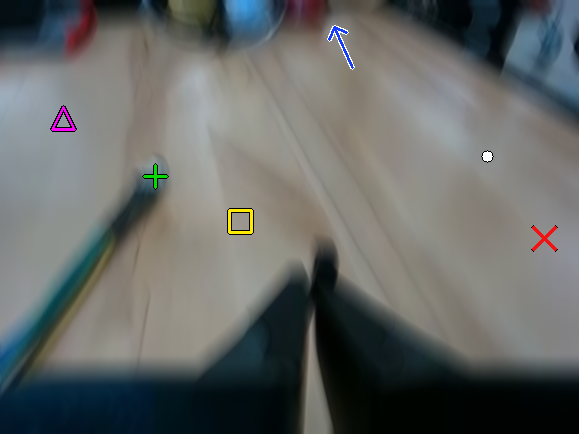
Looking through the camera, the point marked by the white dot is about 245 mm away.
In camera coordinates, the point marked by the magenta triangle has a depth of 267 mm.
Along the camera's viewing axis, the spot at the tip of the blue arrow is 424 mm out.
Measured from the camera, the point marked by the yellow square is 194 mm away.
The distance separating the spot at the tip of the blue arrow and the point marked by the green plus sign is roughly 305 mm.
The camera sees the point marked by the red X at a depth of 192 mm.
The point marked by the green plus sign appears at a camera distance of 212 mm.
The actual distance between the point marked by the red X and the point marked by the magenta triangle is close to 302 mm.
